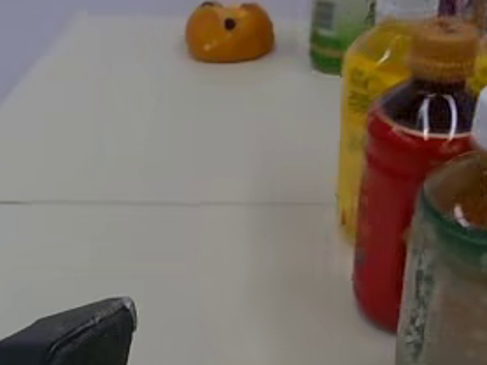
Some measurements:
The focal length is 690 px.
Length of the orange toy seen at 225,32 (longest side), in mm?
82 mm
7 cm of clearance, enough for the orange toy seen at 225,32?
yes
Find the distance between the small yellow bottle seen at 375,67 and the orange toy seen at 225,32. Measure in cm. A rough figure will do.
34 cm
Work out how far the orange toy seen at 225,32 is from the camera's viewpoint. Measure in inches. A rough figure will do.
26 in
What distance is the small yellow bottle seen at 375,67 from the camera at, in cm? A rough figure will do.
35 cm
